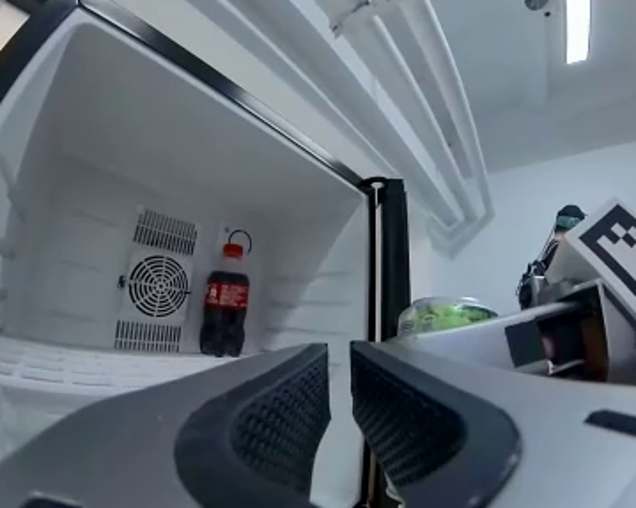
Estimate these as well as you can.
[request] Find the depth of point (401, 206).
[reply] roughly 360 millimetres
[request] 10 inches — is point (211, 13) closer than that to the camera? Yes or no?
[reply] no
